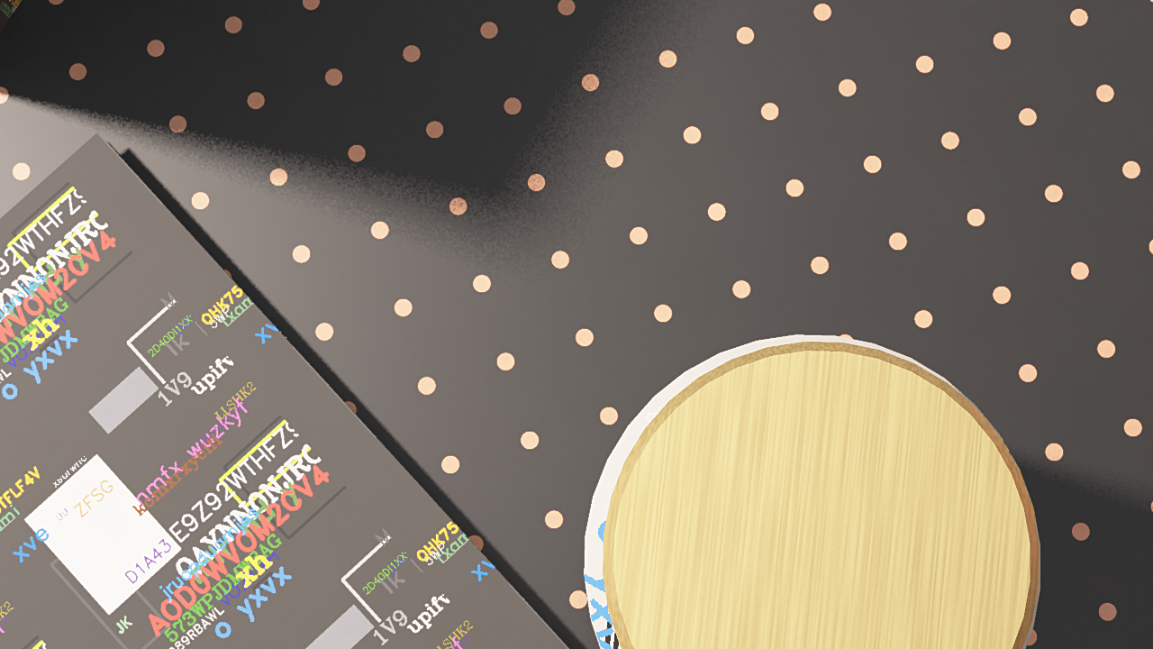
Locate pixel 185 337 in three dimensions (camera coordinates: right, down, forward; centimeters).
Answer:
(-9.1, 0.3, 57.3)

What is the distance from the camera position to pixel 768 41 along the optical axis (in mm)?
592

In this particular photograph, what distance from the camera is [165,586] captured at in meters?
0.566

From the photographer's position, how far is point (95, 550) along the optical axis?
0.567 meters

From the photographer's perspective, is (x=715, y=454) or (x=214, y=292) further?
(x=214, y=292)

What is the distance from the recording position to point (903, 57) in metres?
0.592

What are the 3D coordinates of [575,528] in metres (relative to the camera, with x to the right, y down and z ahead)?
(0.000, 0.048, 0.578)

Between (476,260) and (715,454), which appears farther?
(476,260)

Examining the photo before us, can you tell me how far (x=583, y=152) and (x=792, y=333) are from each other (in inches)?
2.60

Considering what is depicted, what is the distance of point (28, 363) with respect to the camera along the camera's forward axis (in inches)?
22.54

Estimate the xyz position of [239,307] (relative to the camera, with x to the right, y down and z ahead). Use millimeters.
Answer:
(-79, -4, 574)

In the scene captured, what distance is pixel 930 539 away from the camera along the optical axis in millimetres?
454

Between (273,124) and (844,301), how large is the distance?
14.3cm

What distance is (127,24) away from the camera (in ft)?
1.949

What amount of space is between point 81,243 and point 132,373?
0.033 meters

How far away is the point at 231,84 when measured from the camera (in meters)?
0.592

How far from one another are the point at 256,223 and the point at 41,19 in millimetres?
73

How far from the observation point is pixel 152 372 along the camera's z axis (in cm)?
57.2

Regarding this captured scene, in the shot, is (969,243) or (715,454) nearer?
(715,454)

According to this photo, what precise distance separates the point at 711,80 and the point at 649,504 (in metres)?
0.165

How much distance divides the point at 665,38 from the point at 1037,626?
6.51 inches
